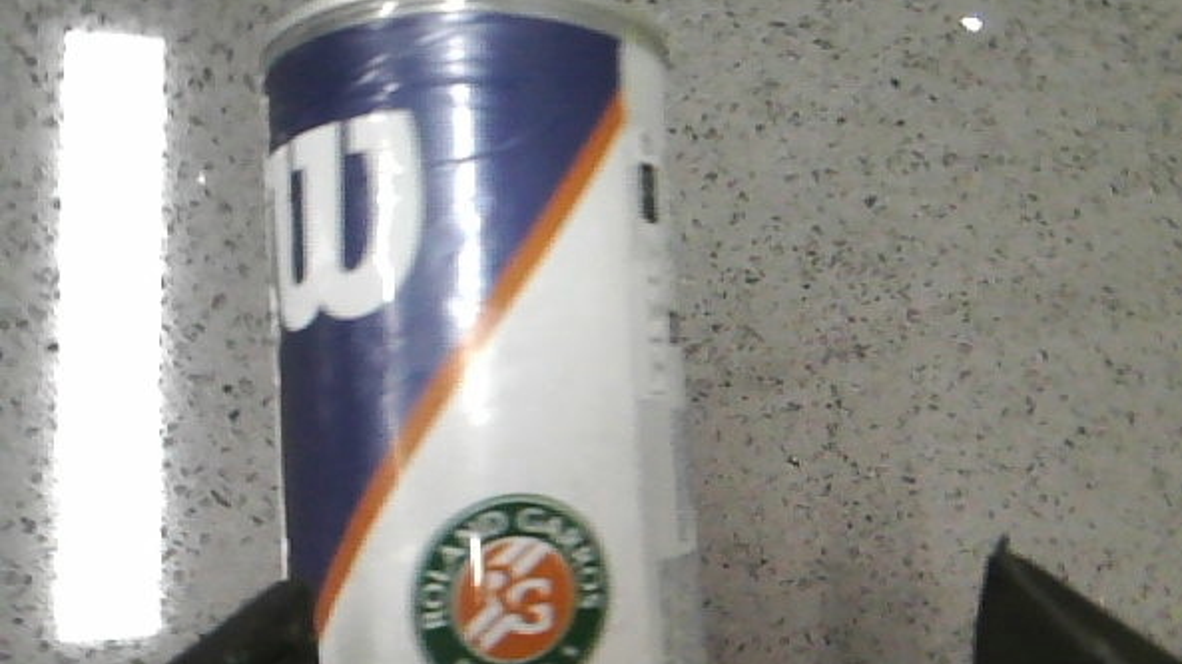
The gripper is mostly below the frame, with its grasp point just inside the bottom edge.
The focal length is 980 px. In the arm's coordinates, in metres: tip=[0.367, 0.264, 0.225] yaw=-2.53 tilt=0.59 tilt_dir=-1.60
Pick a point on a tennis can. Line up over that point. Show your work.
Tennis can: pixel (477, 415)
Where the gripper would land: (630, 631)
Error right in the picture ≈ -0.020 m
Error up in the picture ≈ 0.027 m
Picture right, in the arm's axes = (cos(yaw), sin(yaw)) = (cos(-2.53), sin(-2.53)) = (-0.819, -0.574)
Picture up, in the arm's axes = (-sin(yaw), cos(yaw)) = (0.574, -0.819)
Move = error right · picture right + error up · picture up = -0.020 · (-0.819, -0.574) + 0.027 · (0.574, -0.819) = (0.032, -0.011) m
Goal = tip + move = (0.367, 0.264) + (0.032, -0.011) = (0.399, 0.253) m
Distance to move = √(0.032² + (-0.011)²) = 0.034 m
Already lined up (within 0.02 m)? 0.034 ≥ 0.02, so no
